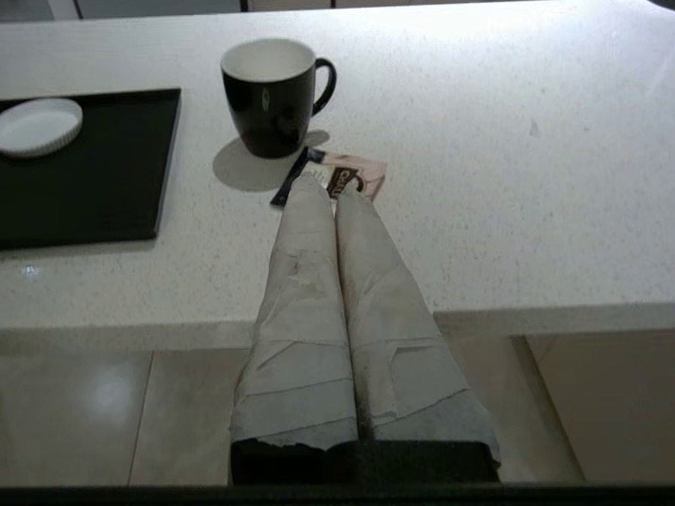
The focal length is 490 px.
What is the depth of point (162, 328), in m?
0.354
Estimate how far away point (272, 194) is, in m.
0.444
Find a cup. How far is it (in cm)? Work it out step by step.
Position in the image: (270, 65)
Opposite edges: (269, 39), (297, 148)
Span in pixels = √((297 - 269)² + (148 - 39)²) = 113 px
Real span ≈ 10.7 cm
Depth = focal length · real span / span in pixels = 490 · 10.7 / 113 = 46.4 cm
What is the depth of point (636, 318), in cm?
37.2
